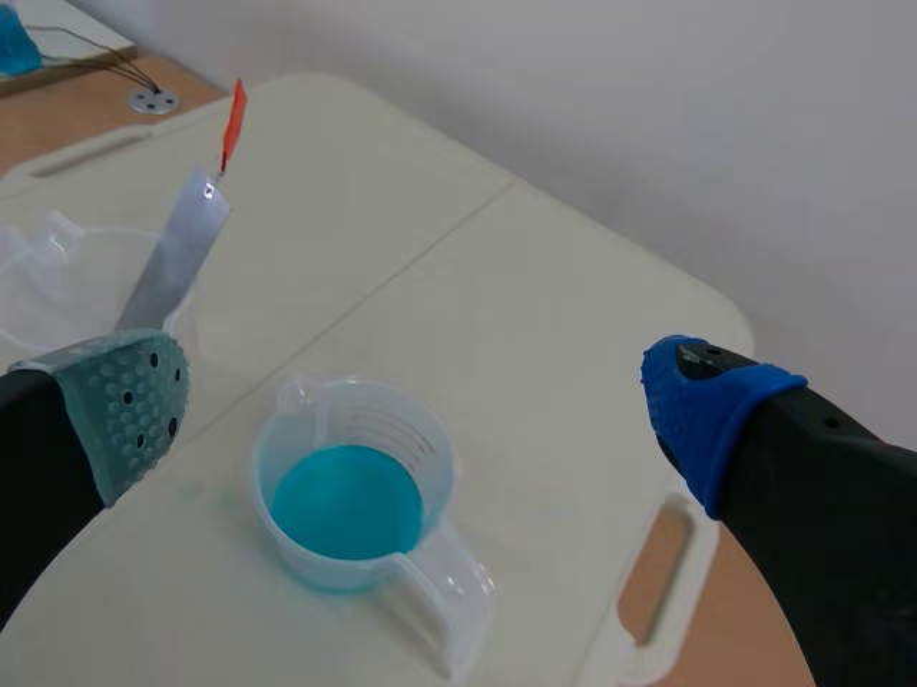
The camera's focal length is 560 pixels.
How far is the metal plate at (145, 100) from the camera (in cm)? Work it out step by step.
Physical size ≈ 7.5 cm
Edges: (128, 101), (179, 101)
Size in pixels = 179 - 128 = 51 px
Depth = focal length · physical size / size in pixels = 560 · 7.5 / 51 = 82.4 cm
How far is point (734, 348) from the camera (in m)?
0.477
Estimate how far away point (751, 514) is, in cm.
8.5
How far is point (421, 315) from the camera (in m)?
0.428
